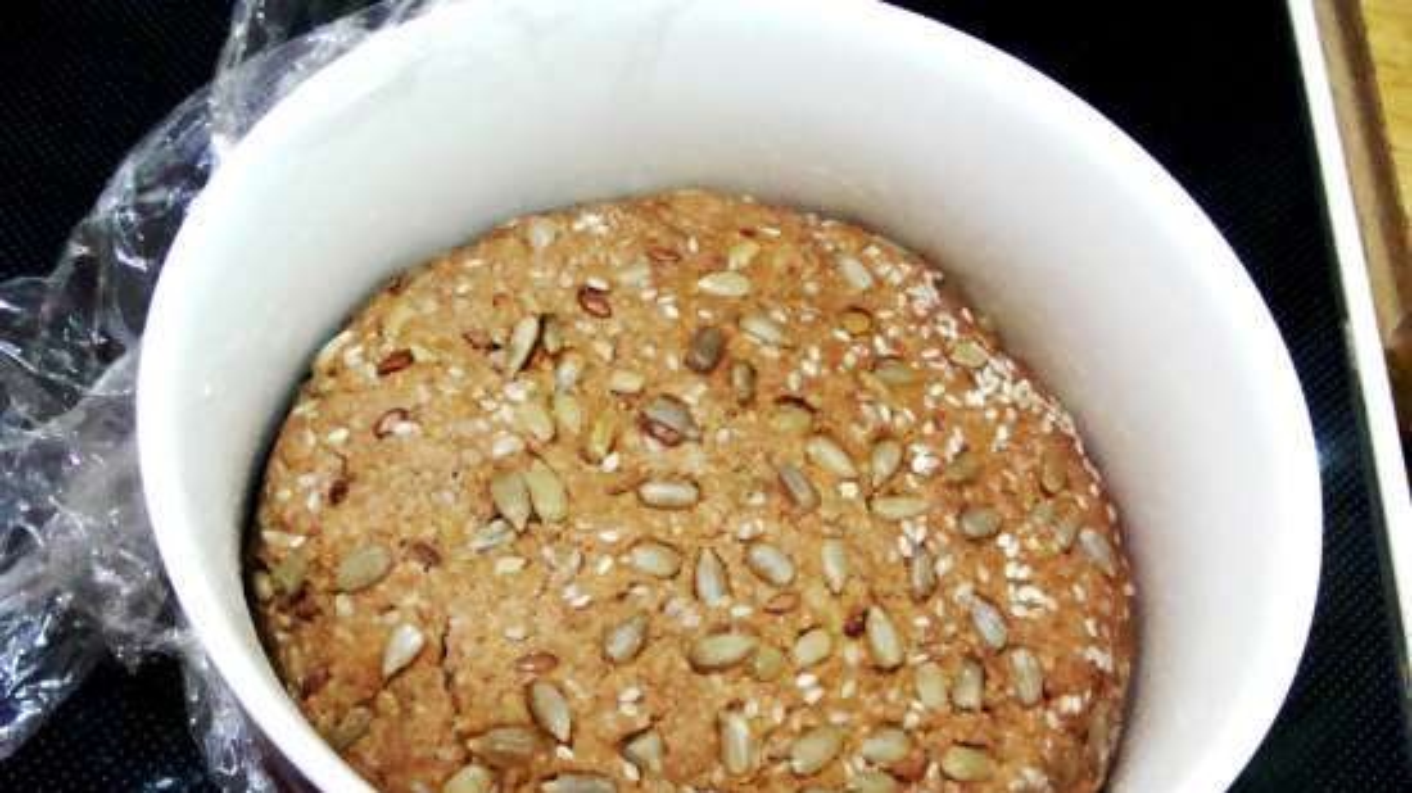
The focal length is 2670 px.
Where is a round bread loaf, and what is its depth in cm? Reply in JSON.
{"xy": [689, 522], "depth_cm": 44.3}
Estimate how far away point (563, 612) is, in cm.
43.5
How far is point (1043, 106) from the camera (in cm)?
45.0
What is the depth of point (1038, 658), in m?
0.450
